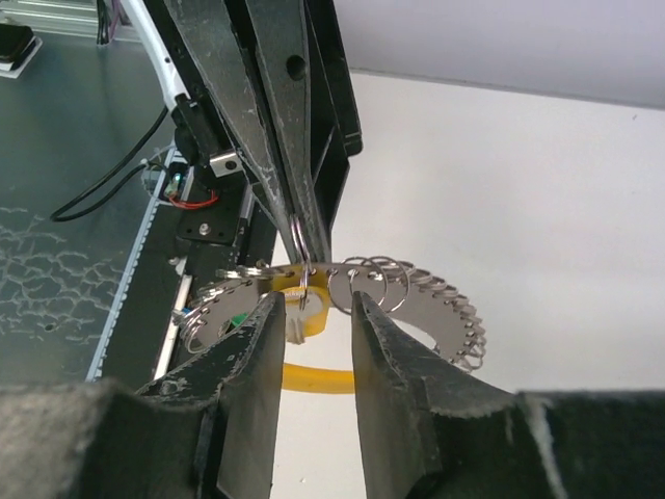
Give the 3D distance separating point (365,402) and point (57,287). (in mm) Roughly is fine. Just the number.
Answer: 517
Order point (578,112) and point (300,35) by distance to the camera: which is closest?
Answer: point (300,35)
What distance is point (369,366) from the camera at? (in mm) Roughly is fine. Just the number.
Answer: 97
